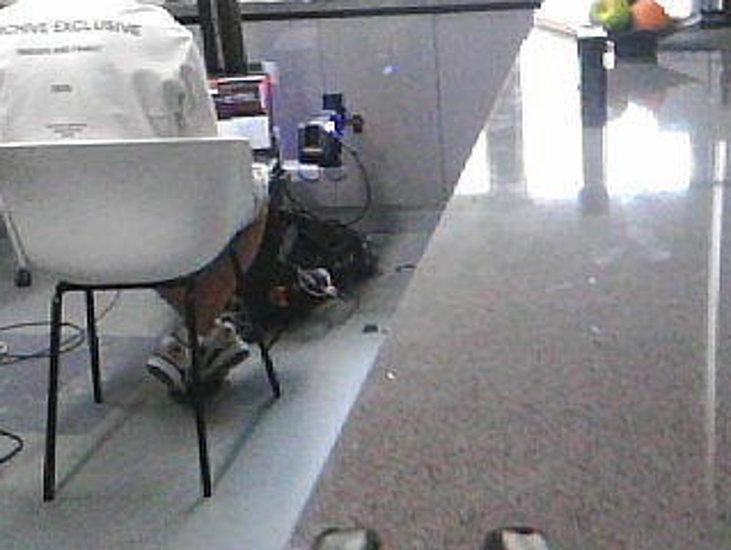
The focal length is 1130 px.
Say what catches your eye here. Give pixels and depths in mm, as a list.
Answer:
- fruit bowl (629, 17): 2274 mm

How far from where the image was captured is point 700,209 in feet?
4.175

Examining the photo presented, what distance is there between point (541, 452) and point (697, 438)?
0.107 m

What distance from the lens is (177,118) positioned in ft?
7.705

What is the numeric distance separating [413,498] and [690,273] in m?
0.474

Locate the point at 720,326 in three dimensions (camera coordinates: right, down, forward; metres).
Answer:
(0.299, 0.043, 0.938)

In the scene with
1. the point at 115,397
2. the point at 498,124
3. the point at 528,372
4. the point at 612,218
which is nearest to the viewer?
the point at 528,372

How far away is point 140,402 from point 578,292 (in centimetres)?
210.9

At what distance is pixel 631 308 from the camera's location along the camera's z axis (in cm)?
99.6

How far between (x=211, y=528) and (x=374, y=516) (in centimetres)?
171.0

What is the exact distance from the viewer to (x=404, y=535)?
677 mm

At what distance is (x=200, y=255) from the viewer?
249.4 centimetres

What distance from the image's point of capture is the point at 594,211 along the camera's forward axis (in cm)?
129.9

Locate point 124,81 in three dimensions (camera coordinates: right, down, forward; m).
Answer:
(-0.471, -0.379, 2.284)

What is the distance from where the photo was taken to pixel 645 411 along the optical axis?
80.1 cm

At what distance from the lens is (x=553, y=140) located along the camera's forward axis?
165.9 cm

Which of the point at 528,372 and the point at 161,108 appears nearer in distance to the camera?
the point at 528,372

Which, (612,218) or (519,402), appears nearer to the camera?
(519,402)
